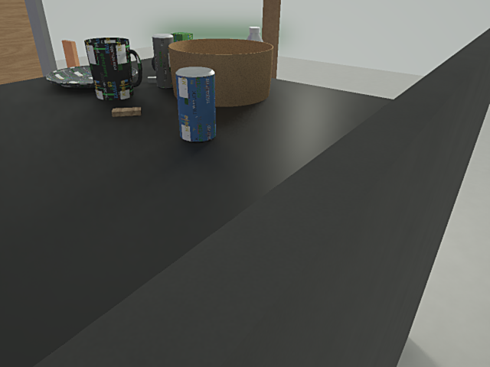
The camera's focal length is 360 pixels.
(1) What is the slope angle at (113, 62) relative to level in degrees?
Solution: 88
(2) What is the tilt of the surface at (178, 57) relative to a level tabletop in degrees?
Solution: 89
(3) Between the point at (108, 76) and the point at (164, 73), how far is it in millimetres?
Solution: 154
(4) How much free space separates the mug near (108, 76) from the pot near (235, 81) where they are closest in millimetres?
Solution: 67
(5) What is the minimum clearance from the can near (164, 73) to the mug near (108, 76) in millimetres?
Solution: 67
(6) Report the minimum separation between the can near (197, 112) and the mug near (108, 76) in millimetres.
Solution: 267
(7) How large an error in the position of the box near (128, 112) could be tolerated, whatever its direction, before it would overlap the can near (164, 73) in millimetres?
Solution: 195
